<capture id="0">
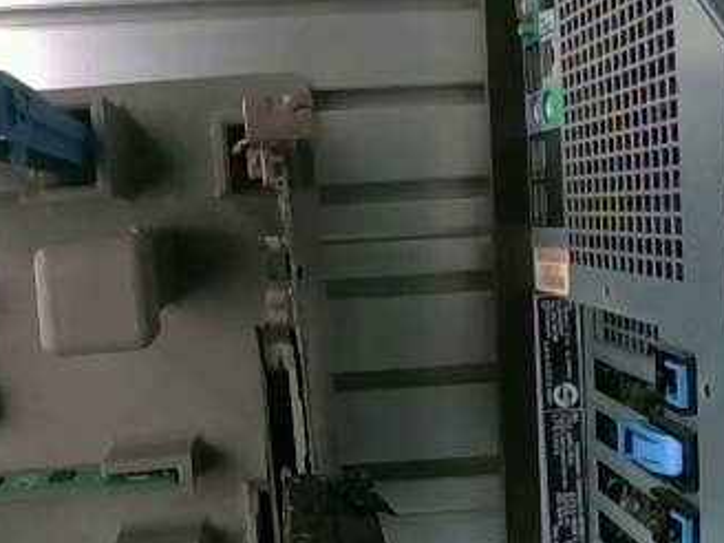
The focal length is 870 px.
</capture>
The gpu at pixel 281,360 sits 29.1cm from the camera.
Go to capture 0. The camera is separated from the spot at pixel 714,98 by 21.4cm.
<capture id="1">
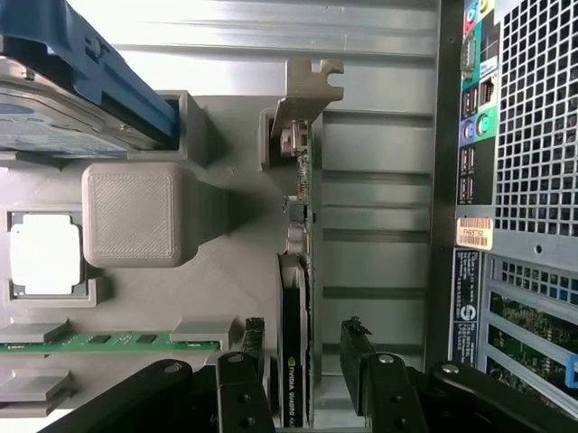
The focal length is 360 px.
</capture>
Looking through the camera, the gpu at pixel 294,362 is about 16.3cm away.
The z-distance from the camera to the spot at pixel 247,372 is 9.6cm.
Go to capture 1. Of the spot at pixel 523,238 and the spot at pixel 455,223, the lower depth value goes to the spot at pixel 523,238.
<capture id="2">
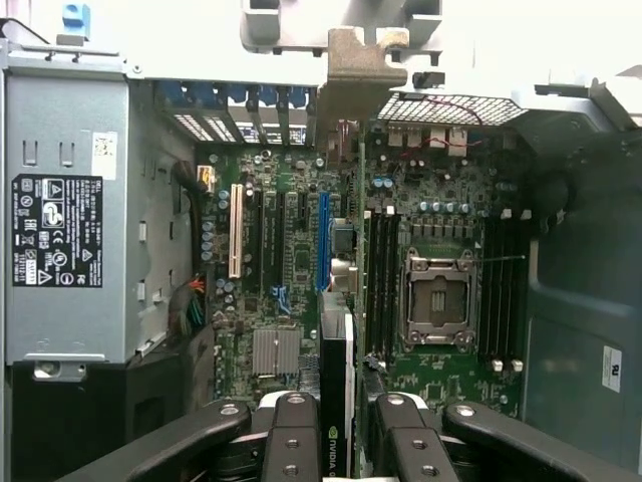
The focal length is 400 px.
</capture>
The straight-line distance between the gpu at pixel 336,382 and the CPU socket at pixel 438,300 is 28.9cm.
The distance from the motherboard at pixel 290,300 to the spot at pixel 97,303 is 18.4cm.
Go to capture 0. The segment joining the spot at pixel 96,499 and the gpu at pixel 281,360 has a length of 12.5cm.
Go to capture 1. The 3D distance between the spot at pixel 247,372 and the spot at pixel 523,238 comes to 14.3cm.
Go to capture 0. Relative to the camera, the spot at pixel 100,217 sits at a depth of 35.1cm.
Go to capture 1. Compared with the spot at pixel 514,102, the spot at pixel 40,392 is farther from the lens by 3.9cm.
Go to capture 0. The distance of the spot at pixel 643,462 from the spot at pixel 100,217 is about 22.4cm.
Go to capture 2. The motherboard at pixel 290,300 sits 38.0cm from the camera.
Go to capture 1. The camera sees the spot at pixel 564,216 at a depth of 14.3cm.
